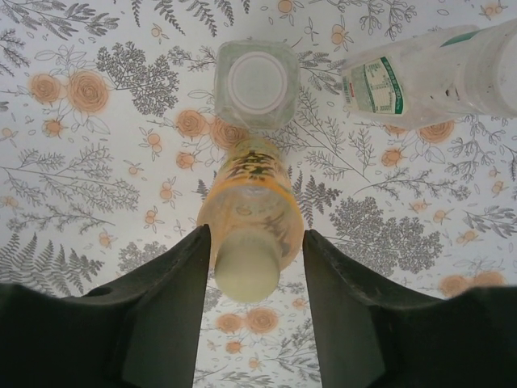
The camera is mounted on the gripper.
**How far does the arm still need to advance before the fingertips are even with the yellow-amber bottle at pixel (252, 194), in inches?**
1.0 inches

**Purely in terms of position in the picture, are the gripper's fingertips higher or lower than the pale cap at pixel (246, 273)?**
higher

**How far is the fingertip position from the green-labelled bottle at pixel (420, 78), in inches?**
4.6 inches

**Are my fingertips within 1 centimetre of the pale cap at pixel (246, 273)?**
no

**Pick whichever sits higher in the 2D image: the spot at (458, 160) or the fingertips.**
the spot at (458, 160)

